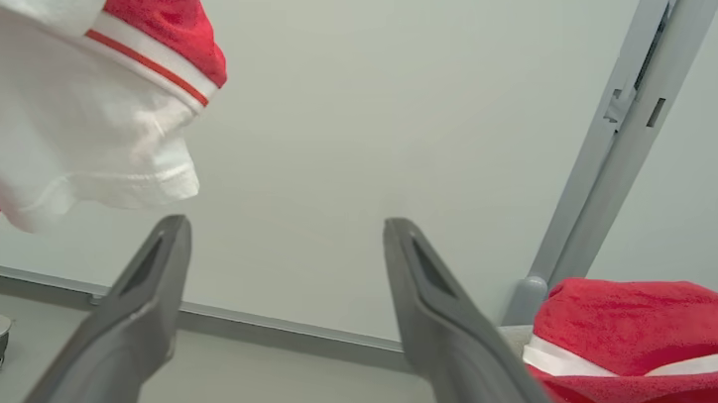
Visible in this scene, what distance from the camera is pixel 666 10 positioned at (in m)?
0.584

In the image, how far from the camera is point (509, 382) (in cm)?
7.2

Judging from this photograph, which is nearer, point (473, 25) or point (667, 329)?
point (667, 329)

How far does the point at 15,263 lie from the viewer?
71.7 centimetres

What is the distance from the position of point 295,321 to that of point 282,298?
0.047 m

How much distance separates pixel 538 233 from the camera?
697 millimetres

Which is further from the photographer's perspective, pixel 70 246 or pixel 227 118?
pixel 70 246

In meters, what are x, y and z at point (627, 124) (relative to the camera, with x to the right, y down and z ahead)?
(0.318, -0.094, 0.641)

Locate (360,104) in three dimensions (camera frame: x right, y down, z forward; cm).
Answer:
(0.1, -12.2, 61.5)

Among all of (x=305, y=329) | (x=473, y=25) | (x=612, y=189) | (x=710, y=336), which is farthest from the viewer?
(x=305, y=329)

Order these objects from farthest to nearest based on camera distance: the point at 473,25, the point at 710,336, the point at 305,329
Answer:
the point at 305,329, the point at 473,25, the point at 710,336

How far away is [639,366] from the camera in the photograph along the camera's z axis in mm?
344

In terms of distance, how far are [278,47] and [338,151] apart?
0.505ft

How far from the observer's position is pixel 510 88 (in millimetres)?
613

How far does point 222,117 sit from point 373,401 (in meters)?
0.479

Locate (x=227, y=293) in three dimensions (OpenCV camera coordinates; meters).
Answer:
(-0.204, 0.145, 0.742)

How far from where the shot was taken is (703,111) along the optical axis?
2.061 feet

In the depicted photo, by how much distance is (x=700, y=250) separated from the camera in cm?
70.7

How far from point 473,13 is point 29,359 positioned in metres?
0.783

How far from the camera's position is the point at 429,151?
645mm

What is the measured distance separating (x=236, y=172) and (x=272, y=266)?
0.520 ft

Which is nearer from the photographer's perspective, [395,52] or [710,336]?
[710,336]

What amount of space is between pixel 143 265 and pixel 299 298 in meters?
0.673
